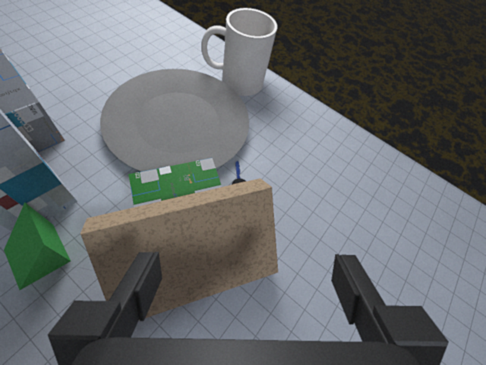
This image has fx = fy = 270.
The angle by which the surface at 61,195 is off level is 90°.
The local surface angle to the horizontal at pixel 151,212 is 40°.
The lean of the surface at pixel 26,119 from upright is 0°.
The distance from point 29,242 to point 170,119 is 23.5 centimetres.
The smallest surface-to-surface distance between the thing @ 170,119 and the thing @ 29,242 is 10.5 centimetres.
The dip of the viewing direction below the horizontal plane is 58°.
